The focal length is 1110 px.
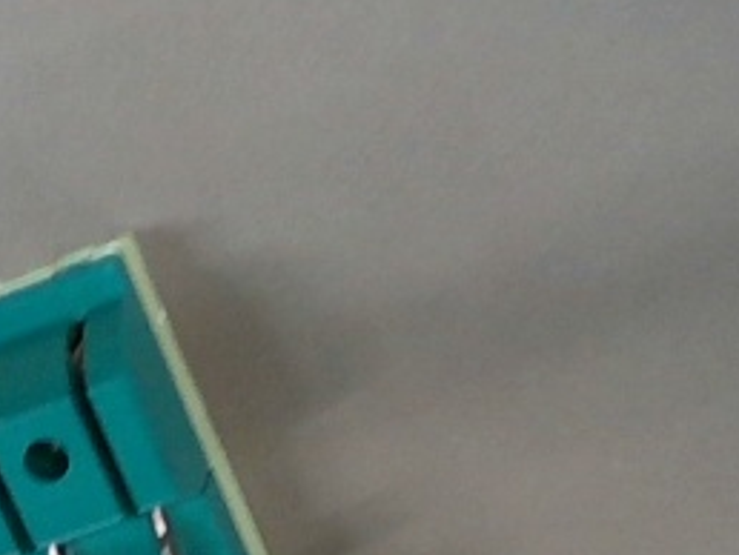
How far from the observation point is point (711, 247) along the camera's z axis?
0.253 metres

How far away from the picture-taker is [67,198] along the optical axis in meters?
0.242

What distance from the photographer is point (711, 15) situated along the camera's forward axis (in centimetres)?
24.1

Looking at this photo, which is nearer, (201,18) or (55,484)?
(55,484)

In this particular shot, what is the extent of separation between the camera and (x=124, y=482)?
0.214 meters

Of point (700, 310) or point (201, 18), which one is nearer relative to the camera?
point (201, 18)

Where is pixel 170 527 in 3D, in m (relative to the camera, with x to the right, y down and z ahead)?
(-0.040, 0.050, 0.223)

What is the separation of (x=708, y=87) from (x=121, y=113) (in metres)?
0.128

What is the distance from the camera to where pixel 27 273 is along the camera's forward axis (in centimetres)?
24.5

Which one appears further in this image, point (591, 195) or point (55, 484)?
point (591, 195)

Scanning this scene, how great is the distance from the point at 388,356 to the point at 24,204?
0.088 metres

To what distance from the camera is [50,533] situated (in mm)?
210

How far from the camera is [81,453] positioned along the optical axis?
20.6 centimetres

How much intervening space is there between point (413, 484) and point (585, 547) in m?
0.044

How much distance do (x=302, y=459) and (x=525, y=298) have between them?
0.207 feet

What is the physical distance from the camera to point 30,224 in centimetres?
24.2

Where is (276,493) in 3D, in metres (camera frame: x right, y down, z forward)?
(-0.022, 0.050, 0.259)

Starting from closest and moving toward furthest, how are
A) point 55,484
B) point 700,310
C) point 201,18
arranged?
point 55,484, point 201,18, point 700,310

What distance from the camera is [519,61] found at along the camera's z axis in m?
0.241

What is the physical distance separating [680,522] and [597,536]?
0.020 metres

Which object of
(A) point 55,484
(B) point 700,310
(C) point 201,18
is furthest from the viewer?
(B) point 700,310

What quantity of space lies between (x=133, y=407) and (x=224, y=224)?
0.180 feet

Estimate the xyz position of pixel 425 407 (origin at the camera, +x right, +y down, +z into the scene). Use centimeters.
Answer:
(1.2, 3.0, 25.7)
